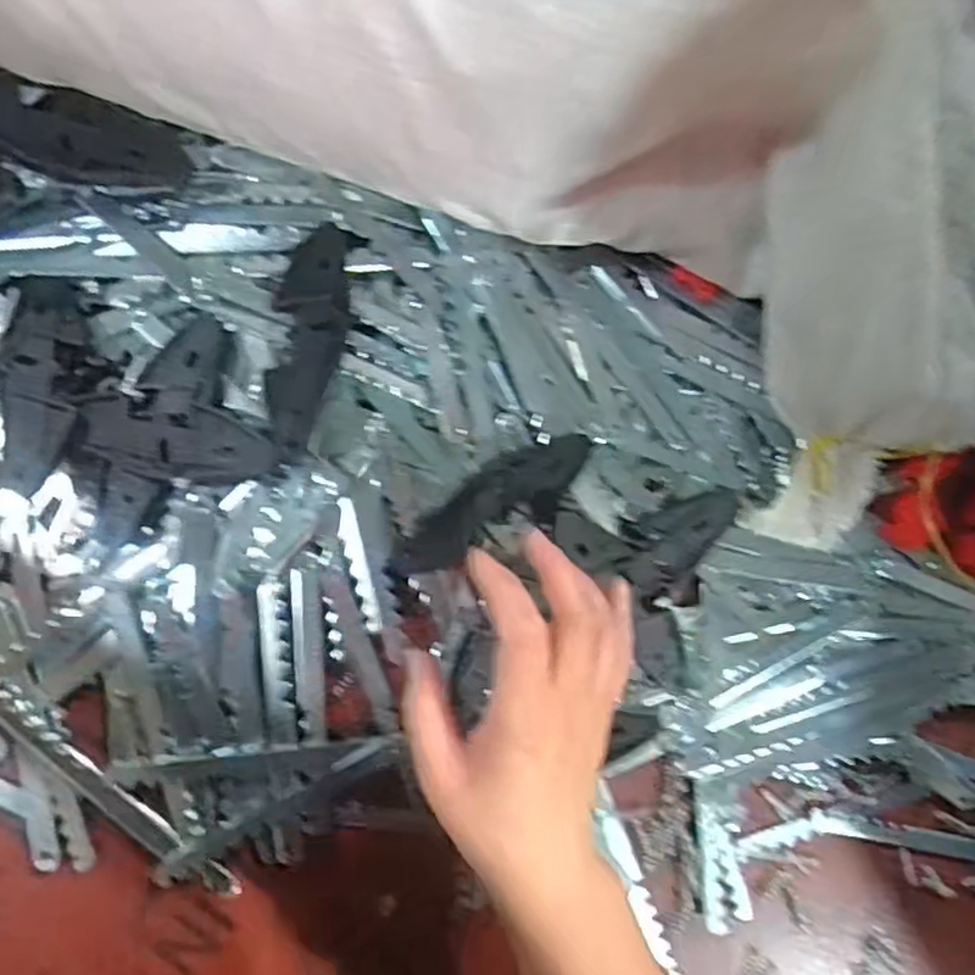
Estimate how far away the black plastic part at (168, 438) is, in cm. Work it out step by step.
Edges: (81, 427), (279, 456)
Actual size ≈ 10.0 cm
Size in pixels = √((279 − 81)² + (456 − 427)²) = 200 px
Focal length ≈ 800 px
Distance = focal length × actual size ÷ size in pixels = 800 × 10.0 ÷ 200 = 40.0 cm
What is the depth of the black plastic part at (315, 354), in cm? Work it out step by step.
Edges: (324, 224), (295, 454)
Actual size ≈ 12.4 cm
Size in pixels = √((324 − 295)² + (454 − 224)²) = 232 px
Distance = focal length × actual size ÷ size in pixels = 800 × 12.4 ÷ 232 = 42.8 cm
